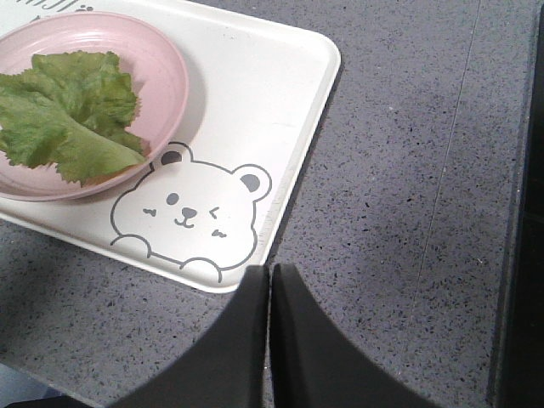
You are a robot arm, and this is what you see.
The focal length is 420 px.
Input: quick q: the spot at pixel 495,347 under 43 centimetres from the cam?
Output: yep
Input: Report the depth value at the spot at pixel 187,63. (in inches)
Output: Looks like 15.4 inches.
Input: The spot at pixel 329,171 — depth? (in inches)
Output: Around 13.2 inches.
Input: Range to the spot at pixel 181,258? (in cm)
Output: Somewhere near 29.9 centimetres.
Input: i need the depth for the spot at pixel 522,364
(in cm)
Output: 26.1 centimetres, roughly.
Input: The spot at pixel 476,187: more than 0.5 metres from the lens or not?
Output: nope
